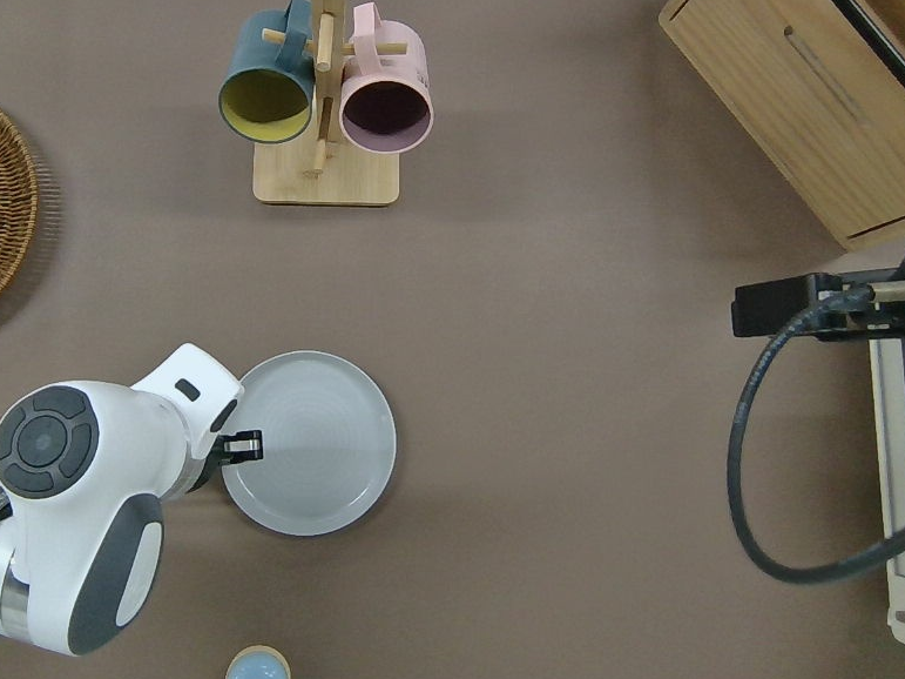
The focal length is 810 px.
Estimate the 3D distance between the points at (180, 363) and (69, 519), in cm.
17.7
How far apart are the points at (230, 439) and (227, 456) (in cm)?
1.7
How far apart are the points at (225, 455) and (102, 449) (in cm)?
22.9
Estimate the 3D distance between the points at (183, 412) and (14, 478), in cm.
16.0
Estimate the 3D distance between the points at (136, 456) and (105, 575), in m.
0.075
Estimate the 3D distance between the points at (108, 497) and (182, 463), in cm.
9.9
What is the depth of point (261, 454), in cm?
74.9
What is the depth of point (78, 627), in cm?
51.2
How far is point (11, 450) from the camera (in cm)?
50.1
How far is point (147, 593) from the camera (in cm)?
56.8
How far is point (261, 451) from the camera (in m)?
0.749
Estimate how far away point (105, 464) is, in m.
0.508
